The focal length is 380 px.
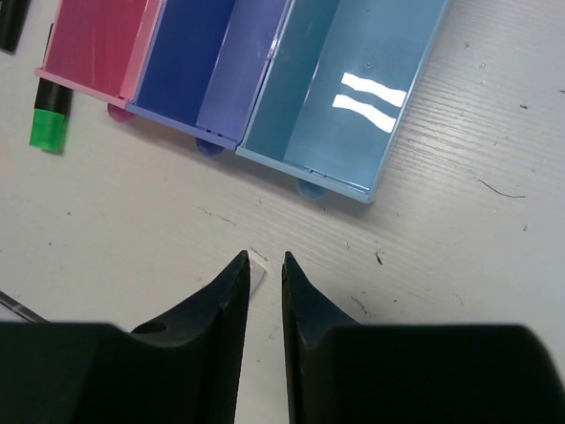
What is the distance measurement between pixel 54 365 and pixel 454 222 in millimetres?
244

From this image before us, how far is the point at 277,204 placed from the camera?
0.885 ft

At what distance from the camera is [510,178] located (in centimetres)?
22.8

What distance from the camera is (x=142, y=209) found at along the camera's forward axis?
302mm

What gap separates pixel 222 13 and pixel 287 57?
0.088 m

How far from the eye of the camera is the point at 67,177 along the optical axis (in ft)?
1.059

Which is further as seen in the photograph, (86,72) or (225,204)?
(225,204)

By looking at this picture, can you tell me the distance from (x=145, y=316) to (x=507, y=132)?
294 mm

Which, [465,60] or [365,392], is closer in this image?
[365,392]

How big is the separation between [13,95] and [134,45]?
19.6 centimetres

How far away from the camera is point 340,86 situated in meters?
0.253

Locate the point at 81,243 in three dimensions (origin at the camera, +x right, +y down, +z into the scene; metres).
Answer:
(-0.173, 0.027, 0.320)

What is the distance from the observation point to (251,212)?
0.275 m

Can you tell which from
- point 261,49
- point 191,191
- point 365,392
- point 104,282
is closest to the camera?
point 365,392

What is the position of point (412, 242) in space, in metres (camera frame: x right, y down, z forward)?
(0.085, 0.020, 0.245)

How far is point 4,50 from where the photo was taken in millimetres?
339

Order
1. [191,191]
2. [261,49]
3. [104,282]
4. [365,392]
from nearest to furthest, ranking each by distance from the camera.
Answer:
[365,392] < [261,49] < [191,191] < [104,282]

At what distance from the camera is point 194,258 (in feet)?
0.951

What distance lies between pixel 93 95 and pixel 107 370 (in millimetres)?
227

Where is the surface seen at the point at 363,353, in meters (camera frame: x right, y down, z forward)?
(0.007, 0.012, 0.032)

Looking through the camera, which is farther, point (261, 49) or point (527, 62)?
point (261, 49)

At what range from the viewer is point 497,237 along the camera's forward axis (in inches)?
9.09
